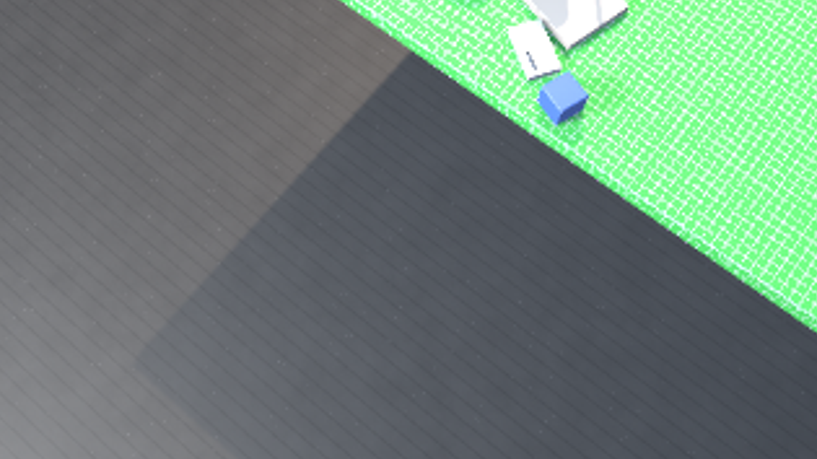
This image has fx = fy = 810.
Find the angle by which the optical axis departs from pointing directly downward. Approx. 17°
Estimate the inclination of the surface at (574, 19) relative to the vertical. Approx. 89°
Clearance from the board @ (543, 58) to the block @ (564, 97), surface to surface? Approx. 1.7 cm
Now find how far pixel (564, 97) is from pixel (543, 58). Approx. 6.9 cm
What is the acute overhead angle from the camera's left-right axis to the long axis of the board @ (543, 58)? Approx. 72°
